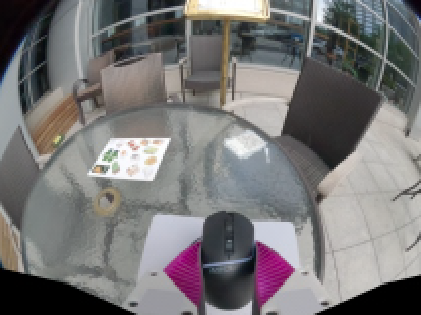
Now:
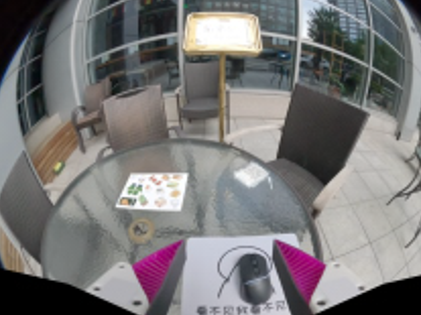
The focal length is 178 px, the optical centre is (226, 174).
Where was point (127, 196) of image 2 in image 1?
[101, 163]
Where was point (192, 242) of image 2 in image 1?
[156, 220]
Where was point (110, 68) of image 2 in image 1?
[116, 41]
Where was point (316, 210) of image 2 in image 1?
[320, 195]
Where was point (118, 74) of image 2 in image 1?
[124, 47]
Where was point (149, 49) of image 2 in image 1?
[156, 23]
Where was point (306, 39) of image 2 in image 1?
[320, 23]
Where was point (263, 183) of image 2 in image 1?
[258, 155]
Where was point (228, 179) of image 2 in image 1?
[218, 148]
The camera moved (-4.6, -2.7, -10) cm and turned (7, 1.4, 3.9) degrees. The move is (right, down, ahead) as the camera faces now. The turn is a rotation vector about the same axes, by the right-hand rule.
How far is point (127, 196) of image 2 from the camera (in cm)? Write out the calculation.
Same point in image 1: (101, 163)
Lens distortion: too large to triangulate
Depth by eye ≈ 49.5 cm
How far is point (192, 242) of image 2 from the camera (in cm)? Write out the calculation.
Same point in image 1: (156, 220)
Lens distortion: too large to triangulate
Depth by eye ≈ 39.0 cm
